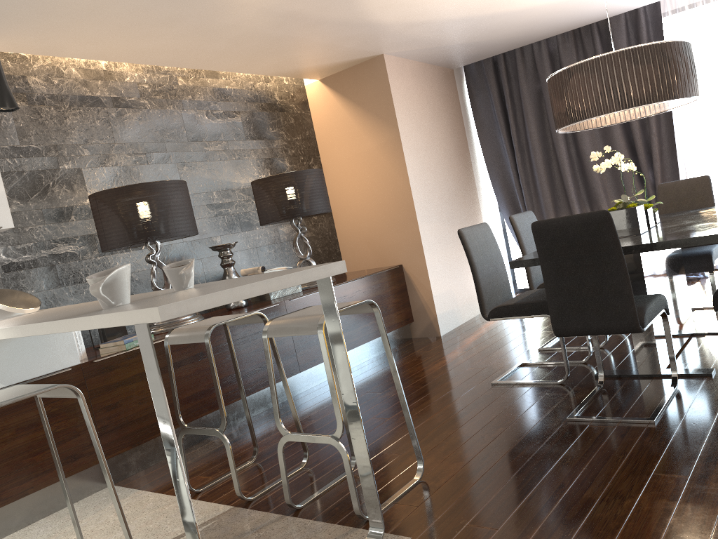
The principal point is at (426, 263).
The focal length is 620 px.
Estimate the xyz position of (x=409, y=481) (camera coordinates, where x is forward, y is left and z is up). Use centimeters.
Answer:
(263, 7, -93)

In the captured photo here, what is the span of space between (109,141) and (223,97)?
110 centimetres

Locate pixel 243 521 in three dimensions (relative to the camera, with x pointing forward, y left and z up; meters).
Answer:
(2.55, 0.76, -1.07)

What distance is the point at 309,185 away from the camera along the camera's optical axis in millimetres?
4875

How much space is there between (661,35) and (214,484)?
522 centimetres

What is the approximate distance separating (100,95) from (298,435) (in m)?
3.08

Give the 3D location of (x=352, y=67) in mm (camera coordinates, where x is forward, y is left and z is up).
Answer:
(5488, 661, 1745)

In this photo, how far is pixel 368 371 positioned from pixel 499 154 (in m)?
3.09

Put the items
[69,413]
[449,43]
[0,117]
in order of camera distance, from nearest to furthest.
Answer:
1. [69,413]
2. [0,117]
3. [449,43]

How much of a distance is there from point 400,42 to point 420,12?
2.22ft

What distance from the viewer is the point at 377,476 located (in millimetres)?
2737

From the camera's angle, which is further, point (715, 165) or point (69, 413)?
point (715, 165)

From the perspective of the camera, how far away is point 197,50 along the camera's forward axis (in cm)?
425

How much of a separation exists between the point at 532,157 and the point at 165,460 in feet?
14.5

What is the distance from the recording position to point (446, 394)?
3747 millimetres

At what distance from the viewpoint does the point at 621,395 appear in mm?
3127

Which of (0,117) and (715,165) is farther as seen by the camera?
(715,165)

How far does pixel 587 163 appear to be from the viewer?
6.14m

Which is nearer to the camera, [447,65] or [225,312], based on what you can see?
[225,312]

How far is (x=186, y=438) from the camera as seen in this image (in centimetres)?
371

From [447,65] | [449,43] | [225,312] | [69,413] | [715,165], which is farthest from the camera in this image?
[447,65]

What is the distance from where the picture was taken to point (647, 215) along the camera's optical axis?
3.50m

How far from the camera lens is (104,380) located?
10.9ft
